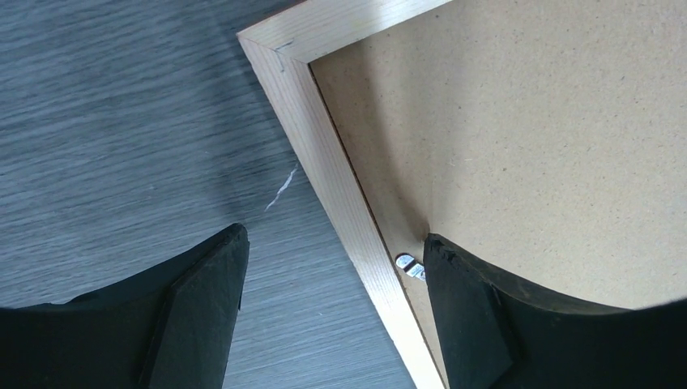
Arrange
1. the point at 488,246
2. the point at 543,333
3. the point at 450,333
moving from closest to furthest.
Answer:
1. the point at 543,333
2. the point at 450,333
3. the point at 488,246

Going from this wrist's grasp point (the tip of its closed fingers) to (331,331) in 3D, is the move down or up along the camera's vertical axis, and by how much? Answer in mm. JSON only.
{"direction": "down", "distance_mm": 59}

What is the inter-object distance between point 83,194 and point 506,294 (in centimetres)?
15.5

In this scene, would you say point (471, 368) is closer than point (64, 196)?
Yes

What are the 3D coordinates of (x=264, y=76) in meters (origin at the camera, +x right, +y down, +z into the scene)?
(-0.026, -0.040, 0.117)

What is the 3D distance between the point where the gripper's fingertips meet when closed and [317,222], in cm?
1.3

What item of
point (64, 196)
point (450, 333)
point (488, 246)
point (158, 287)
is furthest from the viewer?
point (488, 246)

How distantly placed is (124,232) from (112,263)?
0.067 feet

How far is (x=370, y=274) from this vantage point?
17.0cm

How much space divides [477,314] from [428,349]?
0.14 meters

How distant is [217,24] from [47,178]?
91mm

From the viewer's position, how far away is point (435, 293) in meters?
0.13

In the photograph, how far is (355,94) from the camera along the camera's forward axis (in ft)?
0.42

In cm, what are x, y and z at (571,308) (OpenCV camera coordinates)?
(4.4, 2.2, 6.7)

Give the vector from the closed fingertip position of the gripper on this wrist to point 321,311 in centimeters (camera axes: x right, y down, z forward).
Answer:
(-0.9, 4.5, 3.9)

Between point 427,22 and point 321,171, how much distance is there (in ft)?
0.21

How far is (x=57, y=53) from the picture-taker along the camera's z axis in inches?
4.40

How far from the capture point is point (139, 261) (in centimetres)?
15.9

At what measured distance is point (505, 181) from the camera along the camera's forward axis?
0.15 m

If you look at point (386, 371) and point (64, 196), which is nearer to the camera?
point (64, 196)

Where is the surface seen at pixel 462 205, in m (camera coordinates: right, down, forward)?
(0.053, 0.005, 0.157)

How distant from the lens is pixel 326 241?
0.16 meters

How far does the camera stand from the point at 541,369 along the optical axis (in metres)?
0.06

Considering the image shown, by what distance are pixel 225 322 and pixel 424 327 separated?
0.12 meters

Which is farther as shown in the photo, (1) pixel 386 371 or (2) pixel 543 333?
(1) pixel 386 371

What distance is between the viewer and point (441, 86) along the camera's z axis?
128mm

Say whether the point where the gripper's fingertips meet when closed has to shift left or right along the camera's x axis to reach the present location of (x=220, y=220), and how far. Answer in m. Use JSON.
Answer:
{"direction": "left", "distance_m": 0.050}
